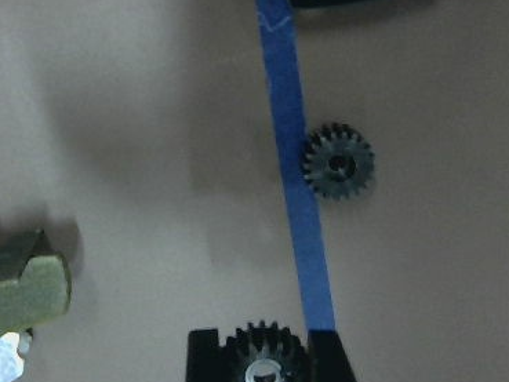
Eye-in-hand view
| the small dark toothed bearing gear at 337,157 width, estimated (metres) | 0.020 |
| the small dark toothed bearing gear at 337,157 z distance from camera (metres) | 0.191 |
